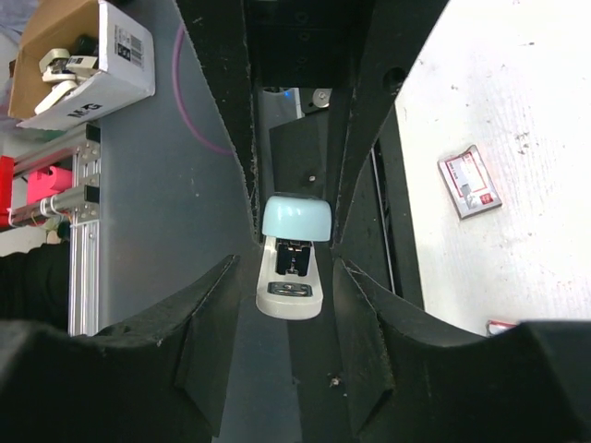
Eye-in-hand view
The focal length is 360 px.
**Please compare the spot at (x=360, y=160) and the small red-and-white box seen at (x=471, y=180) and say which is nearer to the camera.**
The spot at (x=360, y=160).

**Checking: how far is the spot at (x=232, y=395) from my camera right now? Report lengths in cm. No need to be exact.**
Approx. 48 centimeters.

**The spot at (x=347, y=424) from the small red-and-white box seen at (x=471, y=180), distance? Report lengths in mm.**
Approx. 294 millimeters.

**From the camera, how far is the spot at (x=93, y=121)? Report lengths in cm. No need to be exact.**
Approx. 69 centimeters.

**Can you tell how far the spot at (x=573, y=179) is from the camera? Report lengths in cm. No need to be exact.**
Approx. 33 centimeters.

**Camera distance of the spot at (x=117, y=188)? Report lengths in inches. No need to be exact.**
Approx. 25 inches.

